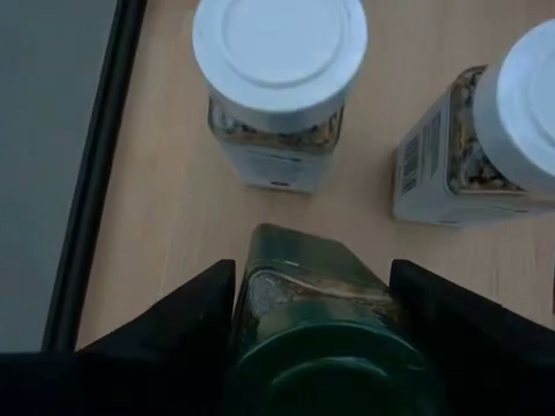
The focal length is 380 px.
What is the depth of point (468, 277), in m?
0.184
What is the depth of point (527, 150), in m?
0.089
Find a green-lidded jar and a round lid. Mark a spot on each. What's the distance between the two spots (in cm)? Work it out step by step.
Green-lidded jar: at (328, 362), depth ≈ 6.7 cm
Round lid: at (280, 47), depth ≈ 8.8 cm
Difference in the image plane ≈ 6.6 cm
Depth difference = 8.8 − 6.7 = 2.1 cm
Total distance = √(difference in the image plane² + depth difference²) = √(6.6² + 2.1²) = 6.9 cm
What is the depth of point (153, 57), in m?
0.366
